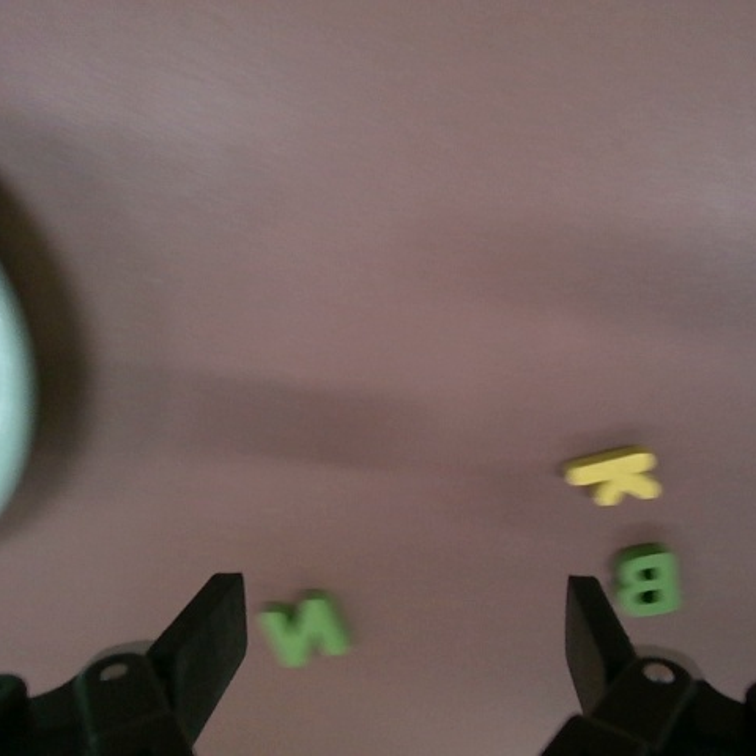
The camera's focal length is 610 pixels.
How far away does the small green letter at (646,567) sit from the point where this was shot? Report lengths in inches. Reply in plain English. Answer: The small green letter at (646,567) has a depth from the camera of 10.4 in.
